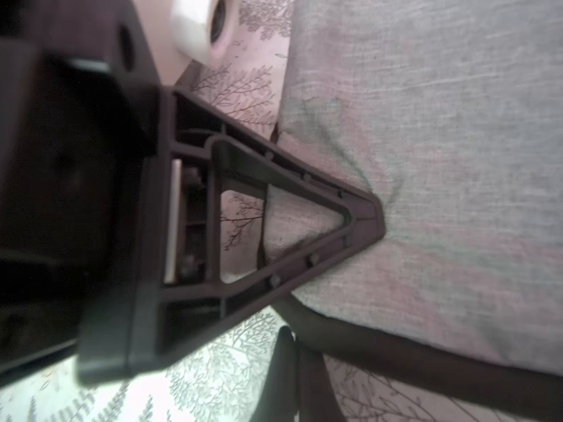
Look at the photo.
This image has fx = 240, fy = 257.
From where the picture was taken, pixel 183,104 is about 69 millimeters away.
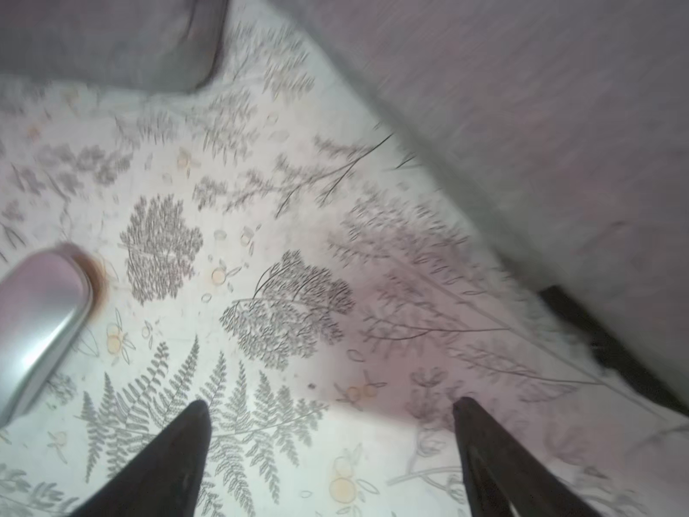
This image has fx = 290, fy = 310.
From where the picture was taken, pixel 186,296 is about 166 millimeters away.
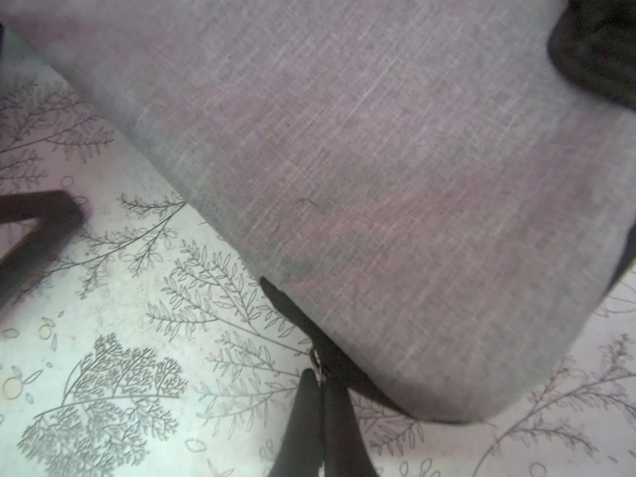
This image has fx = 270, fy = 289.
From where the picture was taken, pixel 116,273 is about 129 millimeters away.
